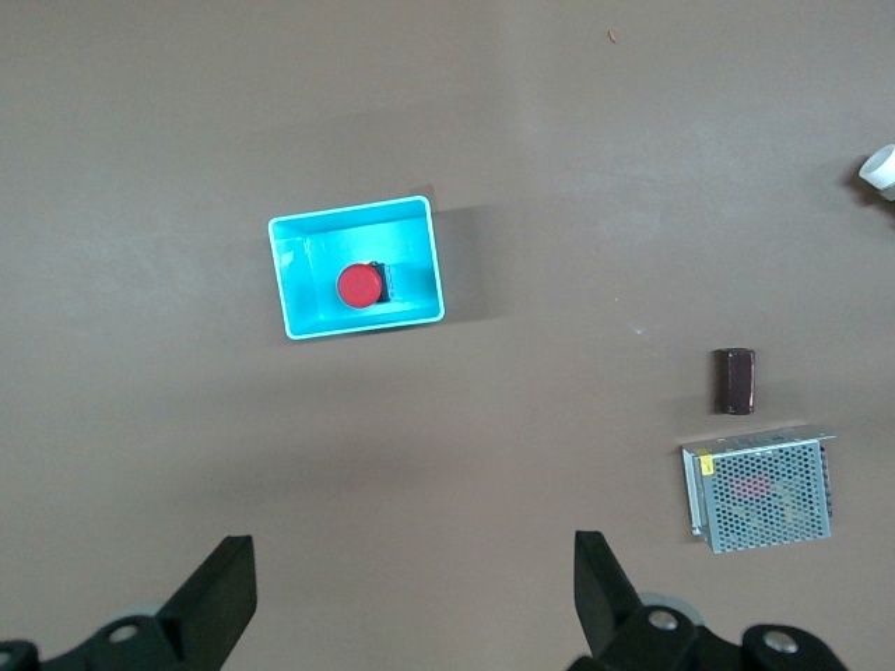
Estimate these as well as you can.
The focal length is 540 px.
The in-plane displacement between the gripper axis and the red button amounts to 71 mm to the left and 88 mm up.
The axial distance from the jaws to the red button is 312 mm.
